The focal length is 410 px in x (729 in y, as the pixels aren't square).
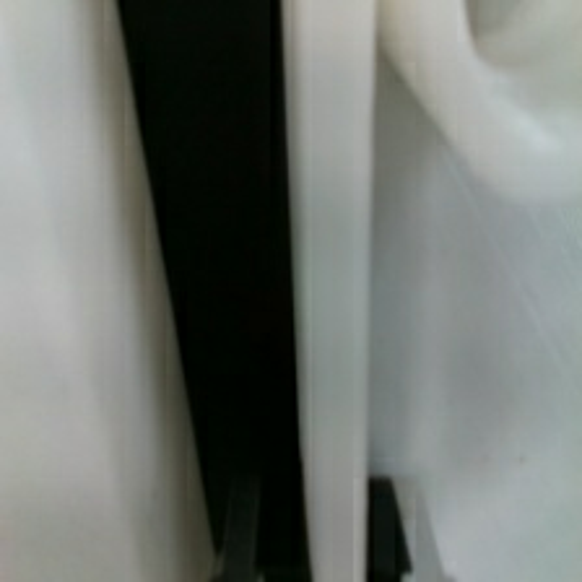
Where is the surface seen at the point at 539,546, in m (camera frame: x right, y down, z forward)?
(0.062, 0.037, 0.105)

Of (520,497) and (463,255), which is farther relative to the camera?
(520,497)

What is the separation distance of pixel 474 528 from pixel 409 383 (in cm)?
3.3

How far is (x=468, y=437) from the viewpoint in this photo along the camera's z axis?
0.09m

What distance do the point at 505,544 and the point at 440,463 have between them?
0.03m

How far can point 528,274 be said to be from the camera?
0.266ft

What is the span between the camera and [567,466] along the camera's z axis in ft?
0.32

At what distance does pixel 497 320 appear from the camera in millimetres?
83

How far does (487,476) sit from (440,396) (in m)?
0.02

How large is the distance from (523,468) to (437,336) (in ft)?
0.11

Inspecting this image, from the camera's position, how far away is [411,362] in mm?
84

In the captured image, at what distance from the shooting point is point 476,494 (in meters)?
0.10

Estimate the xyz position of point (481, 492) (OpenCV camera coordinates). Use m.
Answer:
(0.044, 0.027, 0.097)

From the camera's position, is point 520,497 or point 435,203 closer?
point 435,203

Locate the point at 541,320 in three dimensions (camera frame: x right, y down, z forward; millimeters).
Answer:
(51, 4, 85)

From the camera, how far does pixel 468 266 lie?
79mm

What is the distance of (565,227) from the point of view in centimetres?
7.9

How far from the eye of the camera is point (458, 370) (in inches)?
3.37

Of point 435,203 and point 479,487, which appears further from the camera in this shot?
point 479,487
